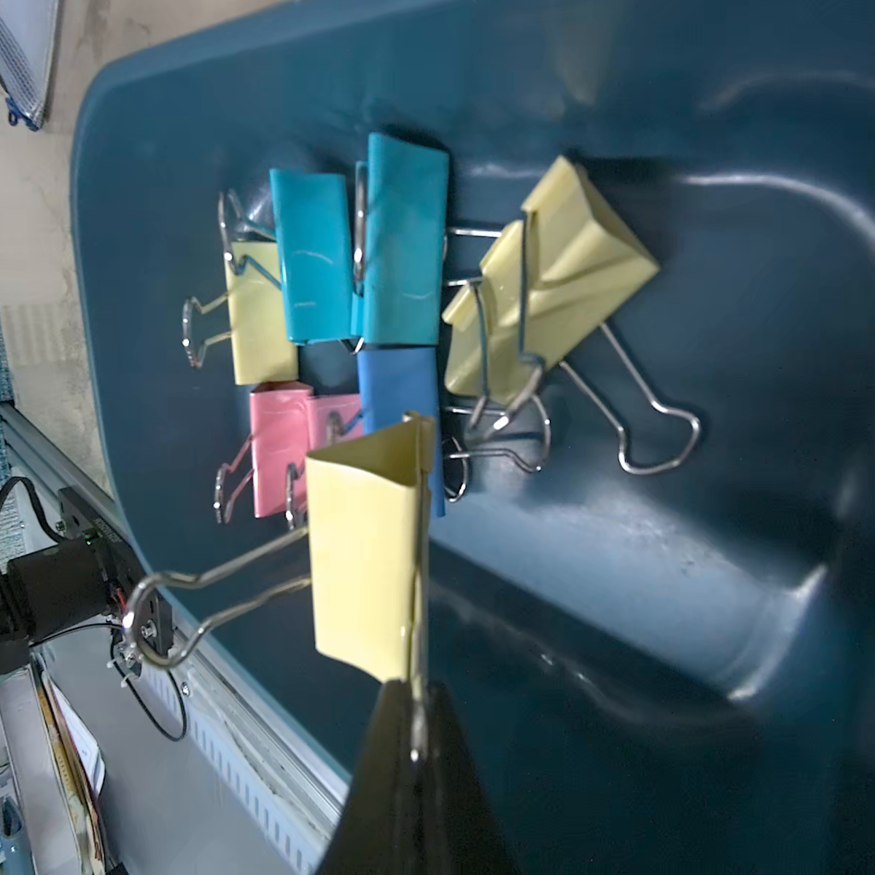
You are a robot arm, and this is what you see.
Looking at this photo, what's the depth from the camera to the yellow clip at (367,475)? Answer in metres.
The yellow clip at (367,475) sits 0.104 metres from the camera.
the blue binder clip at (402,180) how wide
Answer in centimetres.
In reality, the blue binder clip at (402,180) is 2.6 centimetres wide.
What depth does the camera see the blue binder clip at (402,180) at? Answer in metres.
The range from the camera to the blue binder clip at (402,180) is 0.137 metres.
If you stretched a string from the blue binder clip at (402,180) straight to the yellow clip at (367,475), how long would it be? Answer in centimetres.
The straight-line distance between the blue binder clip at (402,180) and the yellow clip at (367,475) is 8.1 centimetres.
